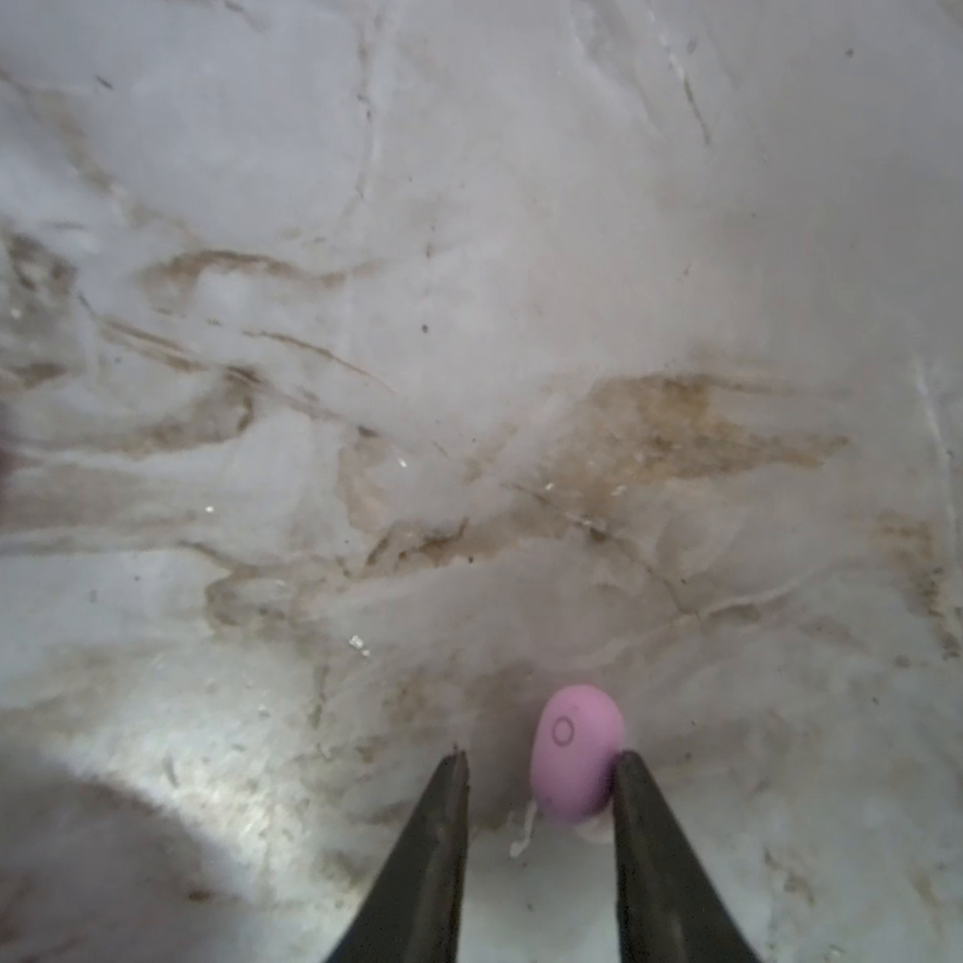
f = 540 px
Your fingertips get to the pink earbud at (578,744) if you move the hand 8 mm to the right, 3 mm up and 5 mm forward.
